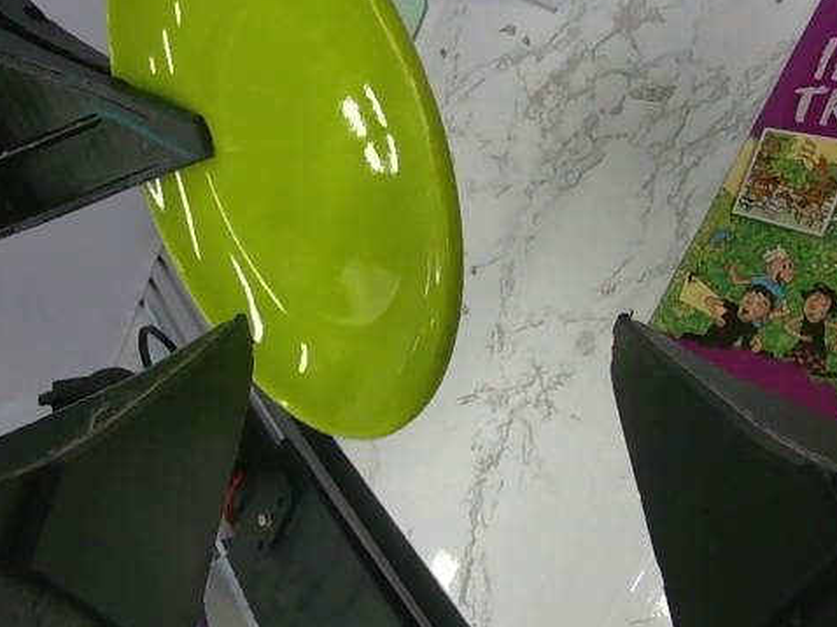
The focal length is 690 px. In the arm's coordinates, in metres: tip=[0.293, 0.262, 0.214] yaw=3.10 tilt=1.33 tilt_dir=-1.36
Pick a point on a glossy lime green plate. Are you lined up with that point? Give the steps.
Glossy lime green plate: pixel (251, 14)
Spot straight below the gripper: (430, 335)
Error right in the picture ≈ -0.035 m
Error up in the picture ≈ 0.087 m
Picture right, in the arm's axes = (cos(yaw), sin(yaw)) = (cos(3.10), sin(3.10)) = (-0.999, 0.042)
Picture up, in the arm's axes = (-sin(yaw), cos(yaw)) = (-0.042, -0.999)
Move = error right × picture right + error up × picture up = -0.035 × (-0.999, 0.042) + 0.087 × (-0.042, -0.999) = (0.031, -0.088) m
New position = tip + move = (0.293, 0.262) + (0.031, -0.088) = (0.324, 0.174) m
Length of the move = √(0.031² + (-0.088)²) = 0.093 m
Lined up (within 0.02 m)? 0.093 ≥ 0.02, so no
